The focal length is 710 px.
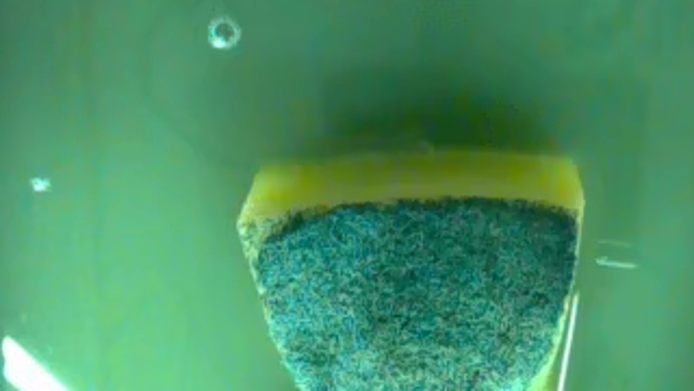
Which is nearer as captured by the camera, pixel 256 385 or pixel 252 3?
pixel 252 3

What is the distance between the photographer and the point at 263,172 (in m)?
0.133

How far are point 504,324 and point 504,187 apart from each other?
0.021 meters

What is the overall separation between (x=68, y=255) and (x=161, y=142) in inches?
1.22

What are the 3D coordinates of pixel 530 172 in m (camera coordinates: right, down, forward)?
(0.031, -0.004, 0.114)

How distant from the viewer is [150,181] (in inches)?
5.41

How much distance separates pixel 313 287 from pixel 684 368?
7.5 centimetres

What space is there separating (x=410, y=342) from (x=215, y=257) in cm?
4.7

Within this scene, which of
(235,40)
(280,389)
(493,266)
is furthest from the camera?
(280,389)

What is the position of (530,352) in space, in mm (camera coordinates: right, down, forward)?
(29, 25, 109)

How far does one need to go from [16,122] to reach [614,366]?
12.0cm

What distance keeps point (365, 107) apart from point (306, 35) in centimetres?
1.5

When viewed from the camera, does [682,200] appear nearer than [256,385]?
Yes

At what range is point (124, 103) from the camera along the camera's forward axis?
0.133 metres

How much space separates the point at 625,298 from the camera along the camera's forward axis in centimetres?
12.7

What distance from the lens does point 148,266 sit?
14.3cm

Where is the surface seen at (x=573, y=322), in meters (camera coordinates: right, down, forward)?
(0.044, 0.024, 0.130)

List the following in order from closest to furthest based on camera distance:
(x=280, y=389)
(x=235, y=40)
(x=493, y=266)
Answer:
(x=493, y=266) → (x=235, y=40) → (x=280, y=389)

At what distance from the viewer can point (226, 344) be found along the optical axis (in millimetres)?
146

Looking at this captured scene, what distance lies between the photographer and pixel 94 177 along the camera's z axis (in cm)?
13.9

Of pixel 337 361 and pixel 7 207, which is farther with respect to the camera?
pixel 7 207

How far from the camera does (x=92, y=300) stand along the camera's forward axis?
148 millimetres

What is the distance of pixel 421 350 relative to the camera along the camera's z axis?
0.363 feet
